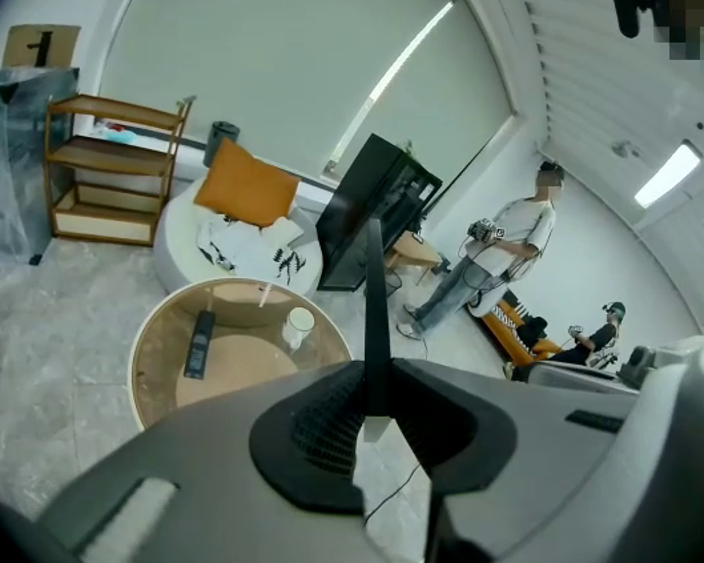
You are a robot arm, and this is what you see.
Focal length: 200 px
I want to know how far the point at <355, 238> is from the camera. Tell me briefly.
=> The depth of the point at <355, 238> is 1151 mm.
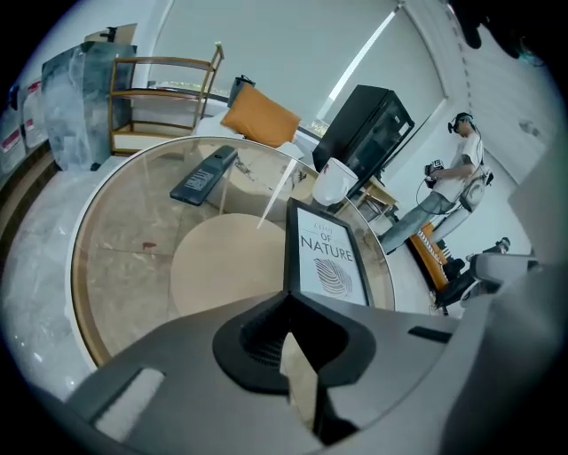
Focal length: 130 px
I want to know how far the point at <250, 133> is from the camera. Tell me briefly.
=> The depth of the point at <250, 133> is 799 mm.
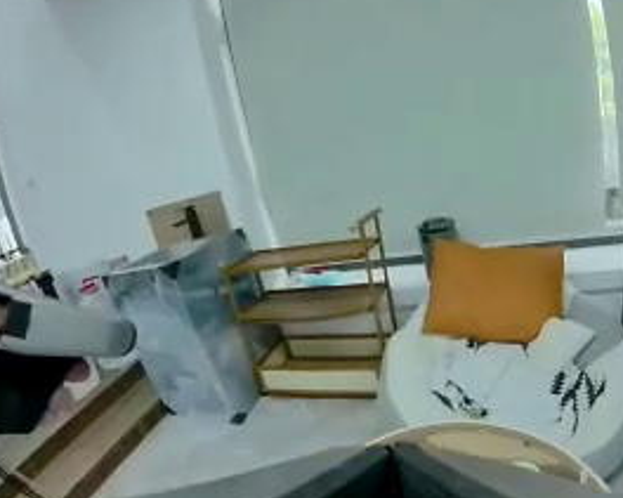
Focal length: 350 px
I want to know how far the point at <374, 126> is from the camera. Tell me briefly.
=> The depth of the point at <374, 126> is 1594 mm.
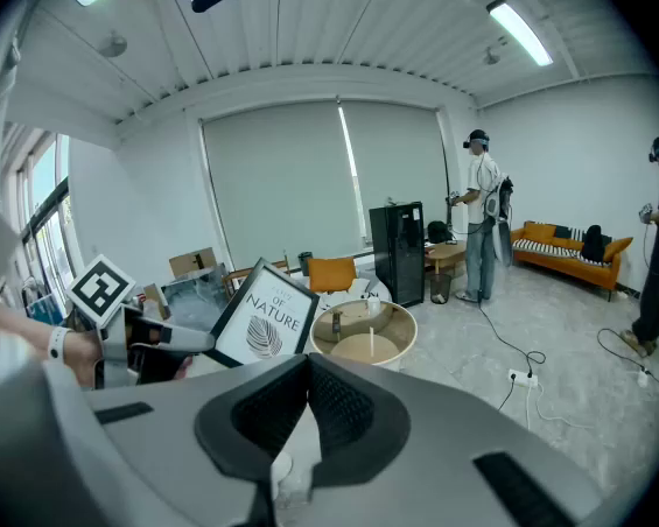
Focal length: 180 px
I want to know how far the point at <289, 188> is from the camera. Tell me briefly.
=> The depth of the point at <289, 188> is 1946 mm.
